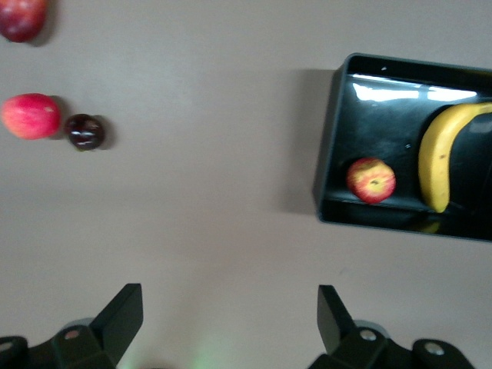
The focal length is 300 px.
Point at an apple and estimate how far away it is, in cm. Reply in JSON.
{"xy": [370, 181], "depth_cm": 46.2}
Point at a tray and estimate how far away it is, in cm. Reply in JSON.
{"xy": [327, 153], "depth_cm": 42.7}
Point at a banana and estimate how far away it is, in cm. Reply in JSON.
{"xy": [440, 157], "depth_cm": 47.3}
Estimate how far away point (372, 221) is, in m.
0.473
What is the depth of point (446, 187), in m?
0.485
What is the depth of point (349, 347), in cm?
9.7
